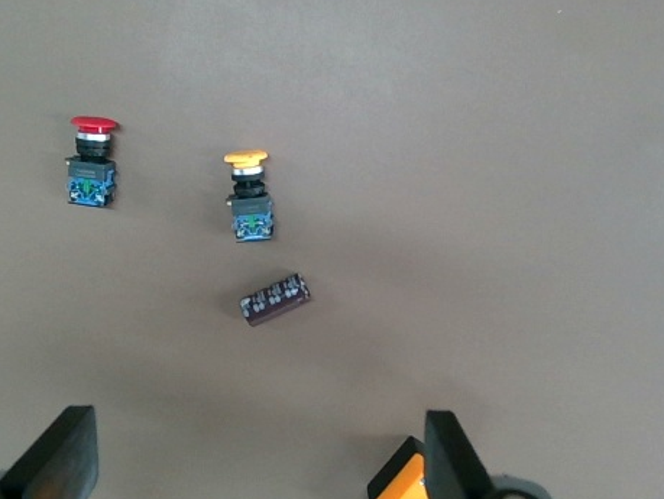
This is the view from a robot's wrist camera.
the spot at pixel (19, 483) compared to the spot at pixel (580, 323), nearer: the spot at pixel (19, 483)
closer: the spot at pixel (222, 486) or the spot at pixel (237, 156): the spot at pixel (237, 156)
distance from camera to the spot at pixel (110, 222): 52.0 centimetres
